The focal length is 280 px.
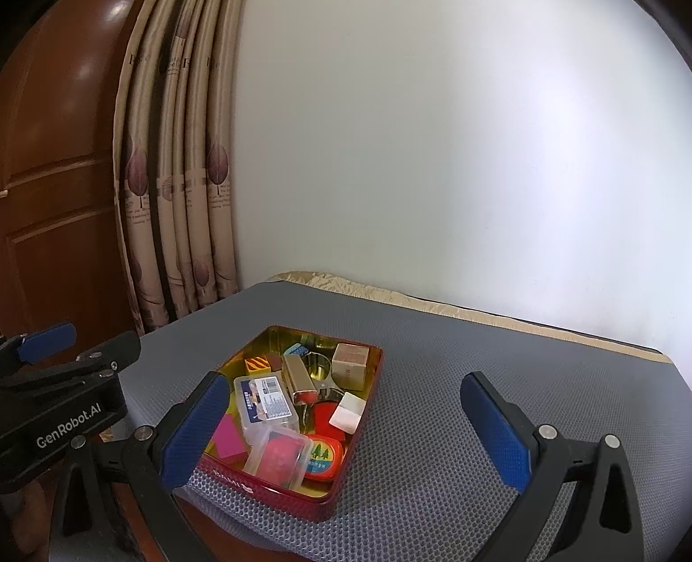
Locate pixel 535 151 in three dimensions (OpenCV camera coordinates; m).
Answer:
(0.401, -0.284, 0.438)

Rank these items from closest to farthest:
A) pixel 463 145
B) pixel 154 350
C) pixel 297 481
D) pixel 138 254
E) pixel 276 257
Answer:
1. pixel 297 481
2. pixel 154 350
3. pixel 463 145
4. pixel 138 254
5. pixel 276 257

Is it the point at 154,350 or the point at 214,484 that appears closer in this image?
the point at 214,484

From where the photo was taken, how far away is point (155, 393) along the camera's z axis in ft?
0.976

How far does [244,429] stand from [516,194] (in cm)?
63.3

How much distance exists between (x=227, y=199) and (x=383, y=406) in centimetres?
79.0

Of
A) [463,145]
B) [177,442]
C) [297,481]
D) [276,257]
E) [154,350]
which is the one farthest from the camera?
[276,257]

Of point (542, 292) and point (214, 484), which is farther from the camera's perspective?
point (542, 292)

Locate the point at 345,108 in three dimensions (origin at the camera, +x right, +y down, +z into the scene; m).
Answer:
(-0.003, -0.436, 0.598)

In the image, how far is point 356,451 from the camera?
0.259 m

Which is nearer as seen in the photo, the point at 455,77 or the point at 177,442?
the point at 177,442

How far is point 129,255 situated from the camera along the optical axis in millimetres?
602

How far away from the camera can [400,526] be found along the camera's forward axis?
17.0 cm

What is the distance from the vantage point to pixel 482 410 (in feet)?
0.272

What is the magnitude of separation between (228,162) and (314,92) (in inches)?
14.45

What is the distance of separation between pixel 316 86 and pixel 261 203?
38.6 cm

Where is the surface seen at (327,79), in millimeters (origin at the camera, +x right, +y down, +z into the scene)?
(-52, -539, 589)

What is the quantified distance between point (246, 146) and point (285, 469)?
86.1cm

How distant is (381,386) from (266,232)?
2.036 ft

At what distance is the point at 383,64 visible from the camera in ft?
1.696

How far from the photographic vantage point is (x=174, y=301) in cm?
74.1

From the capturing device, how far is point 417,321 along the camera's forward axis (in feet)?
1.779

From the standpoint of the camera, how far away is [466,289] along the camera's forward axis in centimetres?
60.6
